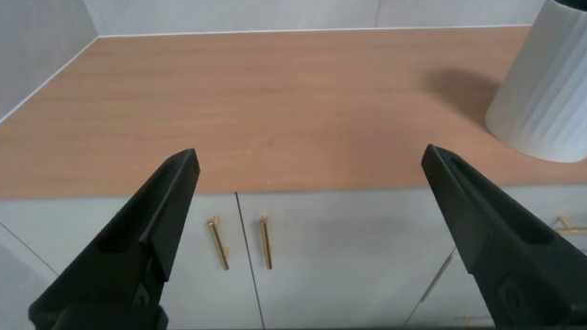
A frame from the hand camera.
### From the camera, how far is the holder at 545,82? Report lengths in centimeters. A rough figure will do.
About 41 cm

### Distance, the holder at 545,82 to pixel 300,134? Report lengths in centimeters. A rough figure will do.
About 34 cm

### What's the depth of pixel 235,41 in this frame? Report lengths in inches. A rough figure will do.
About 33 in

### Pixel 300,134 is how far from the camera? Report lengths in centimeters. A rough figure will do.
About 51 cm

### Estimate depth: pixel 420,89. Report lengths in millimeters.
About 618 mm

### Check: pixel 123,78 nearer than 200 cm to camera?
Yes

